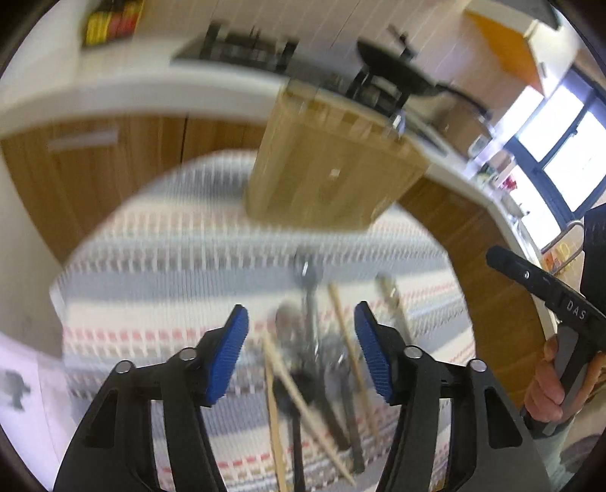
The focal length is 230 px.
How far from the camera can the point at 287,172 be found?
213 millimetres

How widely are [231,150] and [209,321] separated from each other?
0.852 ft

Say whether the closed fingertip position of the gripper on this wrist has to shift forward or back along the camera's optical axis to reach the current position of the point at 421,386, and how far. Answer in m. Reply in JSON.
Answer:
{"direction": "back", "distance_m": 0.072}

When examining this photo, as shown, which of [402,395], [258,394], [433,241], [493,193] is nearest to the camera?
[402,395]

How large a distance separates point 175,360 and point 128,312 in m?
0.147

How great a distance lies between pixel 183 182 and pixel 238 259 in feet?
0.414

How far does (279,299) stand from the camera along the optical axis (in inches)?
9.25

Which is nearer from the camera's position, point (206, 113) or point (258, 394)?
point (258, 394)

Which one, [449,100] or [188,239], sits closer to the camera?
[188,239]

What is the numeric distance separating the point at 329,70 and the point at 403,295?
72.0 cm

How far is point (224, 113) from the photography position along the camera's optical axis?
0.260m

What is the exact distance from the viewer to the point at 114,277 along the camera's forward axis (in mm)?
170

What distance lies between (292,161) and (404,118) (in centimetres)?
59.5

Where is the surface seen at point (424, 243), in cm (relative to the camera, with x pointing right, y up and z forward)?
(23.3, 1.4, 40.6)

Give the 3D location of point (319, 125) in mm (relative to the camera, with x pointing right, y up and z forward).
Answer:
(13, 100, 168)

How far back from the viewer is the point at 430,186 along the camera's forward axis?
56.2 centimetres

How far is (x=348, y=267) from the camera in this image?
0.964 ft

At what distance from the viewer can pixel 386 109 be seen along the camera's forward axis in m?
0.518

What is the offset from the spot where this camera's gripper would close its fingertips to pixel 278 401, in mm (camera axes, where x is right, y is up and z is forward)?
(-22, -101, 48)

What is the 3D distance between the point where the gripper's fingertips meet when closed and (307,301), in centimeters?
11.7

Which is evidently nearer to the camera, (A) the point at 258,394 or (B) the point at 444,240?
(A) the point at 258,394

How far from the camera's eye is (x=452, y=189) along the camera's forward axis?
59.4cm

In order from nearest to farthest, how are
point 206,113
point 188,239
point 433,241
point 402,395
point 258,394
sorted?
point 402,395 < point 258,394 < point 188,239 < point 206,113 < point 433,241

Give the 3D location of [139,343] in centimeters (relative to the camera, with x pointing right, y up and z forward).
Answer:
(-14.2, -8.1, 15.5)

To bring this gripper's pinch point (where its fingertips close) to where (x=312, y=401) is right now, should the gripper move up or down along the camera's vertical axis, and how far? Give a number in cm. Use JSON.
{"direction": "down", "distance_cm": 10.9}

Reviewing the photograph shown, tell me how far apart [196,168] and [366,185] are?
0.221m

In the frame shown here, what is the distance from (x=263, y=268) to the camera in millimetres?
246
